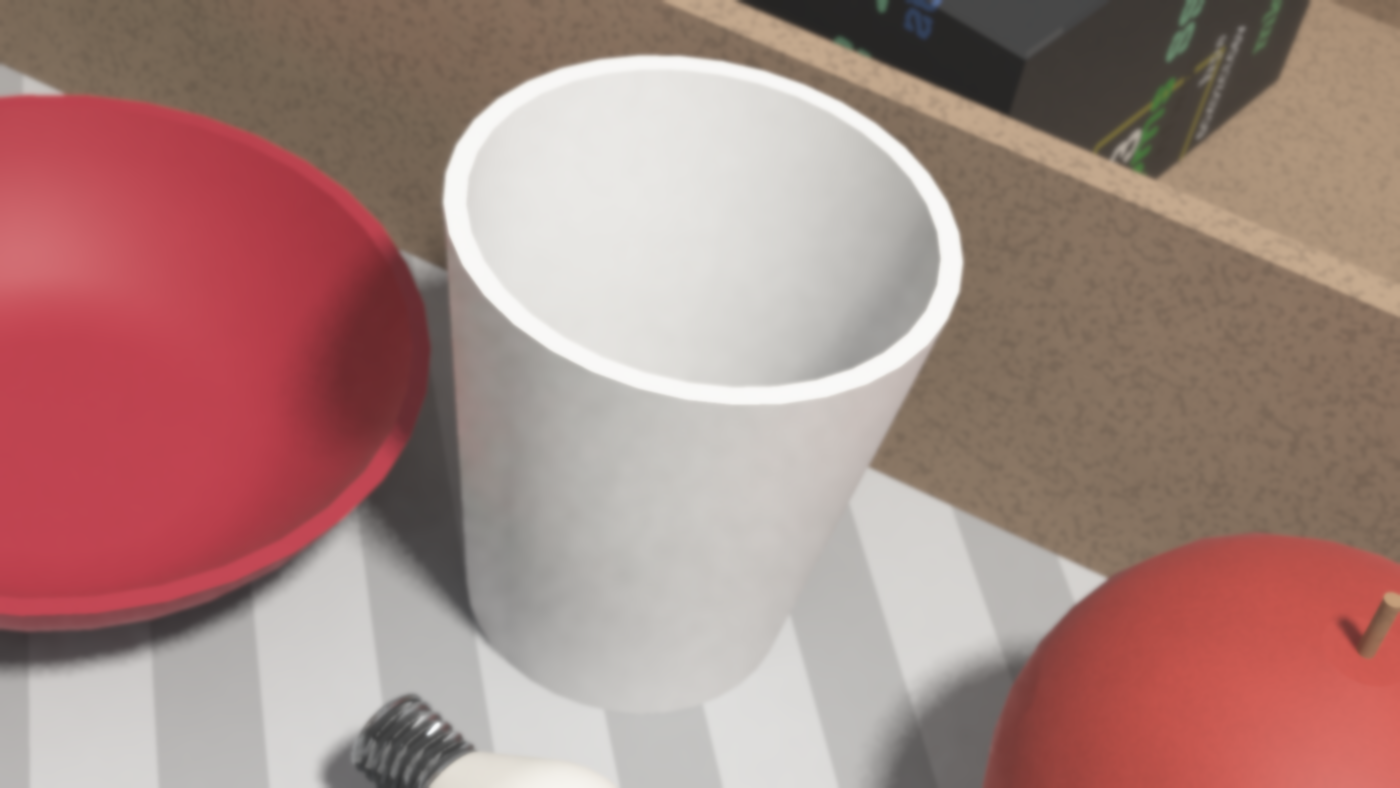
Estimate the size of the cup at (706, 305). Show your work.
Actual size: about 9.8 cm
Edges: (692, 59), (730, 689)
Size in the image = sqrt((730 - 692)^2 + (689 - 59)^2) = 631 px
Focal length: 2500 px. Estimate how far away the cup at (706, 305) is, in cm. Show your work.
Distance from the camera = focal length * actual size / size in the image = 2500 * 9.8 / 631 = 38.8 cm
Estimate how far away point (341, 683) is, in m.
0.383
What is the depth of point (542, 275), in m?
0.387
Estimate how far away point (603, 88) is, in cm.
37.3
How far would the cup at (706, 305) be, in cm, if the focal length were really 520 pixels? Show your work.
Distance from the camera = focal length * actual size / size in the image = 520 * 9.8 / 631 = 8.1 cm
